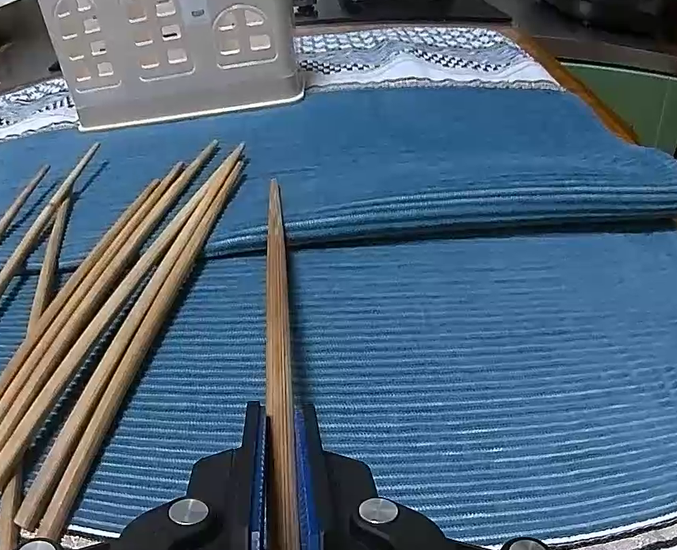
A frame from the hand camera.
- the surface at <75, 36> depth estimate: 0.30 m
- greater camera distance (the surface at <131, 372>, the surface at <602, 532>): The surface at <131, 372>
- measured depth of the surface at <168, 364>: 0.19 m
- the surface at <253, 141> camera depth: 0.31 m
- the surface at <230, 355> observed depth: 0.19 m
